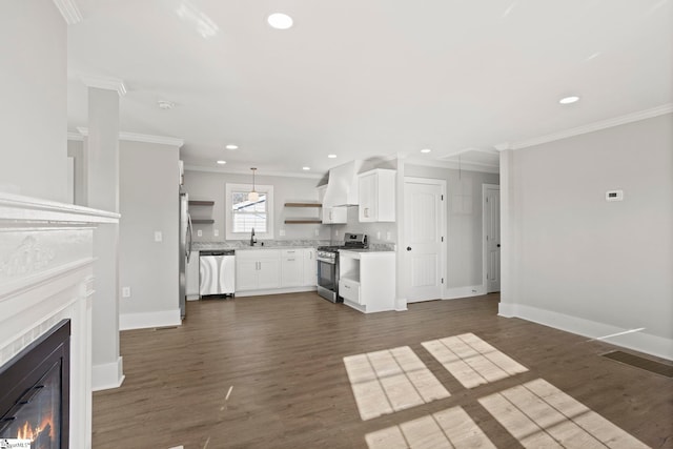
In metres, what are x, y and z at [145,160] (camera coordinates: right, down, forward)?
(-2.48, -0.84, 4.29)

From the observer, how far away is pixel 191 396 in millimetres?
2512

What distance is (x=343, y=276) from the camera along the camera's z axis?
5.65m

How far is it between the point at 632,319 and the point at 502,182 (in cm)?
221

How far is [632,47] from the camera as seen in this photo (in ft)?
7.11

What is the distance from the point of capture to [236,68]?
8.09 ft

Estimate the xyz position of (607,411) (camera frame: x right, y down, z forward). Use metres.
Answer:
(1.89, 1.31, 2.30)

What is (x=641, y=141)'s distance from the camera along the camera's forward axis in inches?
136

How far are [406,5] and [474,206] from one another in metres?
5.06

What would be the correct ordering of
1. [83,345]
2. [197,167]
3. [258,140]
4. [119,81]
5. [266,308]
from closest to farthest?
1. [83,345]
2. [119,81]
3. [258,140]
4. [266,308]
5. [197,167]

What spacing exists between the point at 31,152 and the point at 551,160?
504cm

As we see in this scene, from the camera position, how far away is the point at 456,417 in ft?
7.35

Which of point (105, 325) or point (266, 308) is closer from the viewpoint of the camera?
point (105, 325)

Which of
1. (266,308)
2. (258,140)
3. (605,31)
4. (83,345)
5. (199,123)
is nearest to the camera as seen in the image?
(83,345)

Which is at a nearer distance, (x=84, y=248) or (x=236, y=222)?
(x=84, y=248)

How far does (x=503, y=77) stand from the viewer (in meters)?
2.60

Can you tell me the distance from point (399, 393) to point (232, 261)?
4228mm

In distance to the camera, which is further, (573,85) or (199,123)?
(199,123)

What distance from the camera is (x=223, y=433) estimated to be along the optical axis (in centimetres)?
206

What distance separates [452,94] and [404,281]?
312cm

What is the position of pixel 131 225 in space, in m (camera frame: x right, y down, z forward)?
(-2.64, 0.01, 4.25)

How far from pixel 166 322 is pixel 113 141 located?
2591mm

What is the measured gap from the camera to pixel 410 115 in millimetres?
3475
